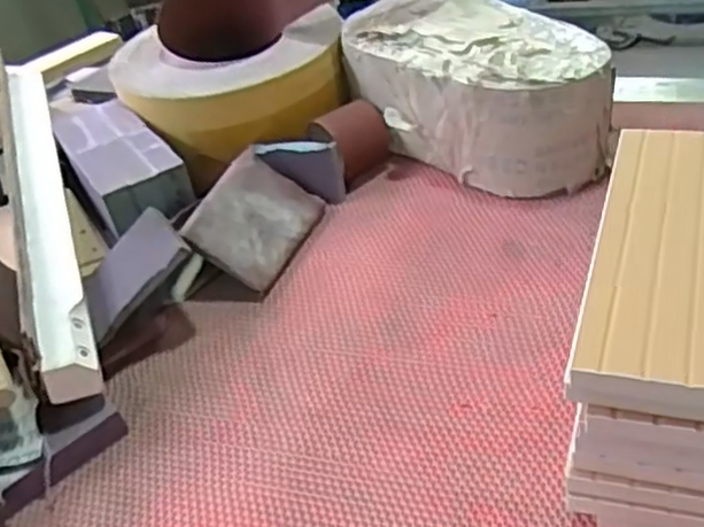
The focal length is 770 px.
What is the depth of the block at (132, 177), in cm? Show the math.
Edges: (100, 103), (170, 218)
Physical size ≈ 13.1 cm
Size in pixels = √((170 − 100)² + (218 − 103)²) = 135 px
Depth = focal length × physical size / size in pixels = 770 × 13.1 / 135 = 74.7 cm
